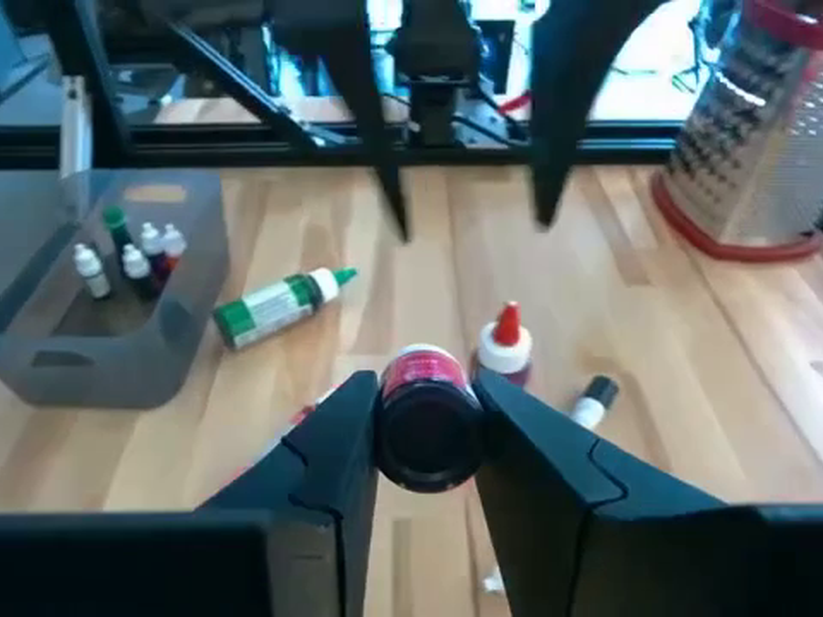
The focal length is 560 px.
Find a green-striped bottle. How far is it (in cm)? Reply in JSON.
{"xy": [283, 302], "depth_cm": 42.8}
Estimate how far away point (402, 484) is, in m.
0.09
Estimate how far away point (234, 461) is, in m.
0.36
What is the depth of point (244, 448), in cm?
36.7
